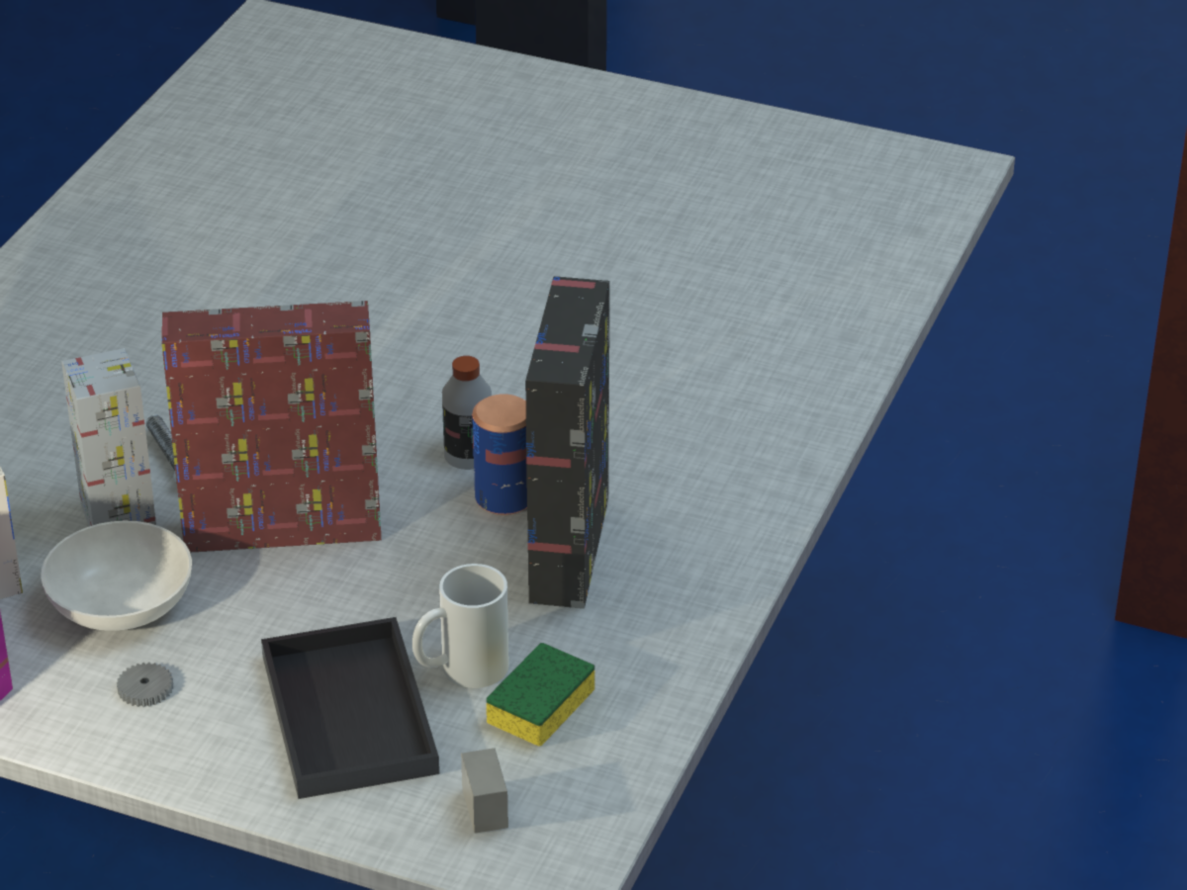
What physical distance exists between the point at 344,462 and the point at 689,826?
4.074 feet

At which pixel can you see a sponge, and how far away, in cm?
[540,694], 295.9 cm

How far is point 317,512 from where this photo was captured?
3.168m

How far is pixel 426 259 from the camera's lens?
362.5 cm

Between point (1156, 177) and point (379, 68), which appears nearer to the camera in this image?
point (379, 68)

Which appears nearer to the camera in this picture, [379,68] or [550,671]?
[550,671]

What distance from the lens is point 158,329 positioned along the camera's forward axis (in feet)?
11.509

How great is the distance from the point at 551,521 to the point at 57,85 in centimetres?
300.3

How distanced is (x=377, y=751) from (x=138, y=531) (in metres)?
0.404

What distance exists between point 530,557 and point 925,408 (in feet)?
6.502

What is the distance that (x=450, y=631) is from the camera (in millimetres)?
2982

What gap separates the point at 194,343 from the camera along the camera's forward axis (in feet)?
9.897

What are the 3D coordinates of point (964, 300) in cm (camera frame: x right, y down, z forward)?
(65.2, -25.4, 520.3)

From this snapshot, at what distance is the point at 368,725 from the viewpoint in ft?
9.741

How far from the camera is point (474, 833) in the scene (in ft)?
9.363

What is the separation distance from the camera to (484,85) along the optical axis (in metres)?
3.948

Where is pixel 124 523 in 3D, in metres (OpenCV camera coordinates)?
(-0.499, 0.084, 3.151)

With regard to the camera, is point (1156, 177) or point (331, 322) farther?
point (1156, 177)
